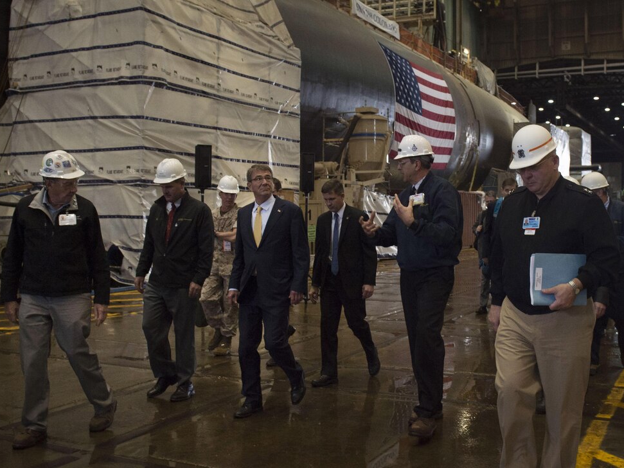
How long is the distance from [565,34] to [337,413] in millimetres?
38355

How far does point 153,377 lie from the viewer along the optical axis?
601 cm

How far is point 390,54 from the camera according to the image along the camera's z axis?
20863mm

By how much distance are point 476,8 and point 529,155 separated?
40.8 meters

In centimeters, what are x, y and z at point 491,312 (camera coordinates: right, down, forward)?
(94, 41, 355)

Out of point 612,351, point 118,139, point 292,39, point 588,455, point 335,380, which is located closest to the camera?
point 588,455

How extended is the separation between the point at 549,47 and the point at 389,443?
38419 millimetres

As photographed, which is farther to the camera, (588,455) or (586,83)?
(586,83)

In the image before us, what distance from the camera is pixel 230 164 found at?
13494 mm

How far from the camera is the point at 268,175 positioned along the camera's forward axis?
5.14 metres

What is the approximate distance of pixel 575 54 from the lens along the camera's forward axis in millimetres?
38137

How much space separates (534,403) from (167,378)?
3.08 meters

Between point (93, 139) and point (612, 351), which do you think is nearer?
point (612, 351)

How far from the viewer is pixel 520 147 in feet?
11.0

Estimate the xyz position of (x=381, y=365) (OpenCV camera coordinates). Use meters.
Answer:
(0.67, 1.27, 6.57)

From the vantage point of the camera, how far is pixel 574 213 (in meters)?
3.23

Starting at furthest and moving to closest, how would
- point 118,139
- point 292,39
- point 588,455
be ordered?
point 292,39 > point 118,139 > point 588,455

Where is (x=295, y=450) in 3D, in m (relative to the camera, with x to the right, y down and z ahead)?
(-0.10, 1.32, 4.14)

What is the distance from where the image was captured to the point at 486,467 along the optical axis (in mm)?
3832

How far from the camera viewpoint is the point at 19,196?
40.5 ft

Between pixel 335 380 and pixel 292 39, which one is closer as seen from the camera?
pixel 335 380

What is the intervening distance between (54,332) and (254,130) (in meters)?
10.0

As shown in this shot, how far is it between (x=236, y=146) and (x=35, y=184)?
391 centimetres
